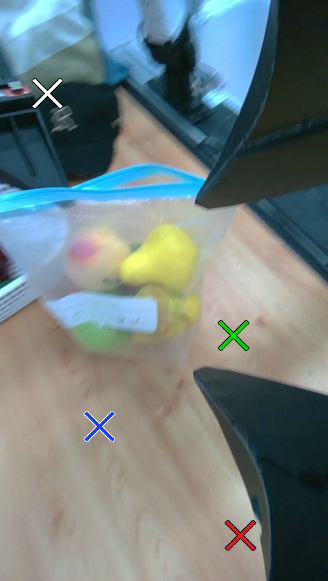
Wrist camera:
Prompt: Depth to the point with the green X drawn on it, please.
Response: It's roughly 0.415m from the lens.

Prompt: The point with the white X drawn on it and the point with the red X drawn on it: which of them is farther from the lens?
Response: The point with the white X drawn on it is more distant.

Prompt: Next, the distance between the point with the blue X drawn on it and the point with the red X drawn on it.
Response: 0.201m or so.

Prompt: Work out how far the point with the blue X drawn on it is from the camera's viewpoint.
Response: Approximately 0.380m.

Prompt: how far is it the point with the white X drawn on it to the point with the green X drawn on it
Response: Around 0.579m.

